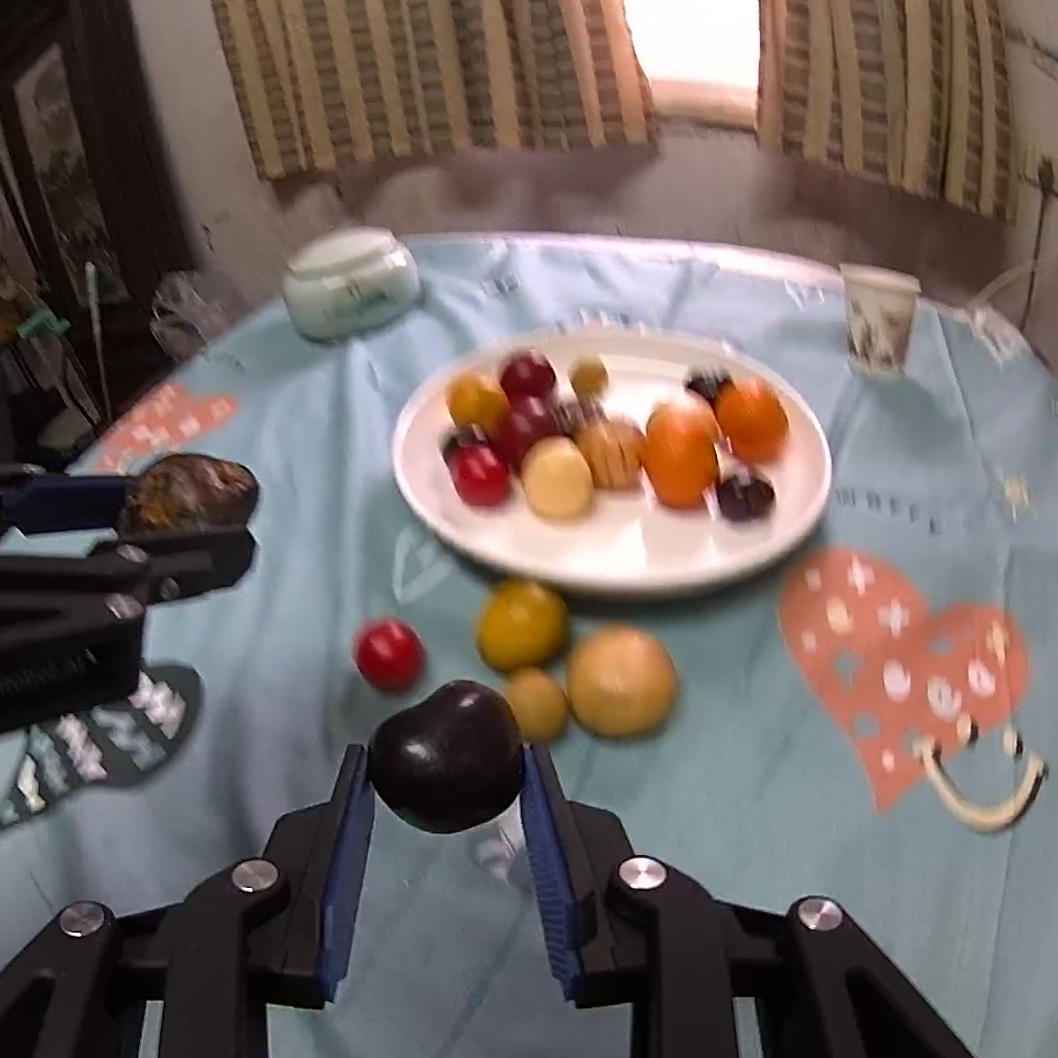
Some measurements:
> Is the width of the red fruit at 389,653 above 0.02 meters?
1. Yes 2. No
1.
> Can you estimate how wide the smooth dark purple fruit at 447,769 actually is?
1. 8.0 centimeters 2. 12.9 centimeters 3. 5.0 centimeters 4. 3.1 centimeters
4.
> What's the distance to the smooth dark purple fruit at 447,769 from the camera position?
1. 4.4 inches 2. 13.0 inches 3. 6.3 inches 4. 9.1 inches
1.
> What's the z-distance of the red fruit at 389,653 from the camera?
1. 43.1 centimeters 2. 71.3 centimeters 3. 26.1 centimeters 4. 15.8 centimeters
3.
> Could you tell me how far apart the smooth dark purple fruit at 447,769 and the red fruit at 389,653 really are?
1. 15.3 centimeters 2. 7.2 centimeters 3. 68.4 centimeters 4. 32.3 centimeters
1.
